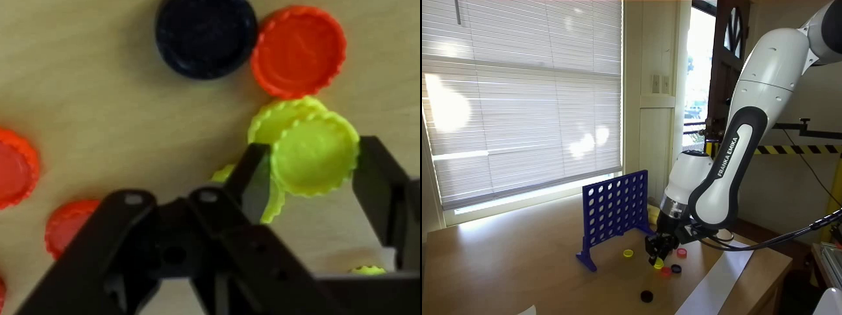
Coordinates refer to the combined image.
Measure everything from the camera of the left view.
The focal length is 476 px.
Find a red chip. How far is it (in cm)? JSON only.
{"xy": [300, 52], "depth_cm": 15.9}
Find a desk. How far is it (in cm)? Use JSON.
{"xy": [21, 2], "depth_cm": 13.9}
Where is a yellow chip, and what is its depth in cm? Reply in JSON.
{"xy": [315, 156], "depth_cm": 17.0}
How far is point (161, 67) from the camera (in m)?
0.158
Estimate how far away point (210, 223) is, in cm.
11.3
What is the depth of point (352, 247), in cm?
22.8
